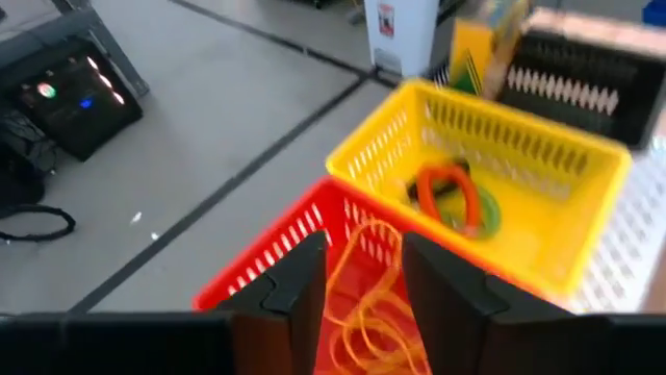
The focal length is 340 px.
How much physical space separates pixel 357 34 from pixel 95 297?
2.093 meters

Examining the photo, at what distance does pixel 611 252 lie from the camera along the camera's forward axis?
22.1 cm

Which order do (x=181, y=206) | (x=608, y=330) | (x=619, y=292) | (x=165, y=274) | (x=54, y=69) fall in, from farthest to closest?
(x=54, y=69) > (x=181, y=206) > (x=165, y=274) > (x=619, y=292) > (x=608, y=330)

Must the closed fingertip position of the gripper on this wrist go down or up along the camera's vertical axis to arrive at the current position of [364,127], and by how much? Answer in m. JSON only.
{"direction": "up", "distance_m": 0.064}

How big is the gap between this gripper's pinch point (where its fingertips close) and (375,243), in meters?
0.114

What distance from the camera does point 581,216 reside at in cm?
20.1

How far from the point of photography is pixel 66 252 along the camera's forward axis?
1517 millimetres

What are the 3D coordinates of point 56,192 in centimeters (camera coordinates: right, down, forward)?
(-149.4, 0.9, 178.4)

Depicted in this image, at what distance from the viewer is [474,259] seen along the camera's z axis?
172 mm

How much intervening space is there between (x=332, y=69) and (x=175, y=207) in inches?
48.00

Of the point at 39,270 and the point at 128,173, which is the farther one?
the point at 128,173

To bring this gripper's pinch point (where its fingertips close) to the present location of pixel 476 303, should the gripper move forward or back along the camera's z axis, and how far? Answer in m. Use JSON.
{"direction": "back", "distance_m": 0.048}

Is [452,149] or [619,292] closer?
[619,292]

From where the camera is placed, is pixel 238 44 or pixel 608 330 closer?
pixel 608 330

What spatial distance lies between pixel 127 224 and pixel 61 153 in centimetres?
87.8

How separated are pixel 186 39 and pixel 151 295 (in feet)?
7.087

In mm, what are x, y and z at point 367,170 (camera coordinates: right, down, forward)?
(25, -15, 260)

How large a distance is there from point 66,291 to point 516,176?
1746mm

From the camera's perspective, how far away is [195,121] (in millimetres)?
1989

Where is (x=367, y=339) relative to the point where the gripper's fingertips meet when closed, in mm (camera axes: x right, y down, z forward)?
(9, 72, 96)

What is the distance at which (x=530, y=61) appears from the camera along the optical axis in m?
0.301

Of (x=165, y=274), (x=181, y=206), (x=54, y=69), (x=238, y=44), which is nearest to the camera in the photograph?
(x=165, y=274)

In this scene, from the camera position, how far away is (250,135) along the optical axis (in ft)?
6.008

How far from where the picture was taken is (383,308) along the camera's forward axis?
21.9 centimetres

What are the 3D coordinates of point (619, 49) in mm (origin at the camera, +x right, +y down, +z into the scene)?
(224, -111, 264)

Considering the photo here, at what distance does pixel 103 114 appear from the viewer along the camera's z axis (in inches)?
77.24

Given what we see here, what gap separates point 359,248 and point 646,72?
258mm
